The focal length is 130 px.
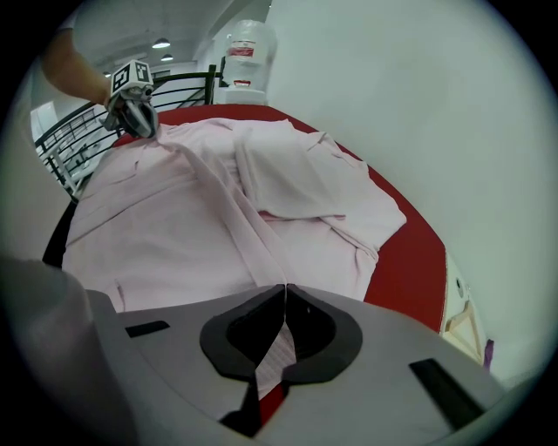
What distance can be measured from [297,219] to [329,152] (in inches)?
12.83

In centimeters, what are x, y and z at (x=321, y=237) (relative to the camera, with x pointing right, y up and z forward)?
(4.6, -2.0, 16.0)

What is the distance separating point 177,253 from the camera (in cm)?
10.7

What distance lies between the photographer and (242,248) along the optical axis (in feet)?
0.423

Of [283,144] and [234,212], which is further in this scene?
[283,144]

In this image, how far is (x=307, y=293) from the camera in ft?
0.296

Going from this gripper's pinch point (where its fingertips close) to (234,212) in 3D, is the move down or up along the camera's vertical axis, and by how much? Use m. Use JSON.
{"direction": "up", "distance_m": 0.063}

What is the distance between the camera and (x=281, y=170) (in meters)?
0.217

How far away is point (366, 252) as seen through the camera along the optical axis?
0.501 ft

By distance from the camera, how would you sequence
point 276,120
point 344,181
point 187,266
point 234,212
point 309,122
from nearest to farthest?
1. point 187,266
2. point 234,212
3. point 344,181
4. point 276,120
5. point 309,122

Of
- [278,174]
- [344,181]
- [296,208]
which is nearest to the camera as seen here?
[296,208]

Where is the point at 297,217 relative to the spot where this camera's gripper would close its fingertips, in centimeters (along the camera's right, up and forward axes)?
(2.3, 5.8, 5.6)

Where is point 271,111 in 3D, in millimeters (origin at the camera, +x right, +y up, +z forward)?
(-74, 619, 607)

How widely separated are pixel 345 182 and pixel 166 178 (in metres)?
0.329

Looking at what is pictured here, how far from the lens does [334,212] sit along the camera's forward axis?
176mm

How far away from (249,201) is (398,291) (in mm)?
244

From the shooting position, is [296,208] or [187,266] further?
[296,208]

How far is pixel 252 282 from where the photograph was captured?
4.57 inches

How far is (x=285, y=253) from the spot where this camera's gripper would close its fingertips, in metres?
0.034

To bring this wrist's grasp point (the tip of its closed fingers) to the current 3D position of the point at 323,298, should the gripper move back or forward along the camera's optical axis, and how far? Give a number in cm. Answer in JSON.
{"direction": "back", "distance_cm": 2.5}

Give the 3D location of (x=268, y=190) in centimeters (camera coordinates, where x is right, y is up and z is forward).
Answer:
(-2.3, 4.3, 17.8)

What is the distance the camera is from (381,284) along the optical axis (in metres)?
0.143

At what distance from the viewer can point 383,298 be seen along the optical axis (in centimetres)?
13.1

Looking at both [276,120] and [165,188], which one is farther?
[276,120]

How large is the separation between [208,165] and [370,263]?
274 mm

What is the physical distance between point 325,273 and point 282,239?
60 millimetres

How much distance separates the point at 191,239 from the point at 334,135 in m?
0.631
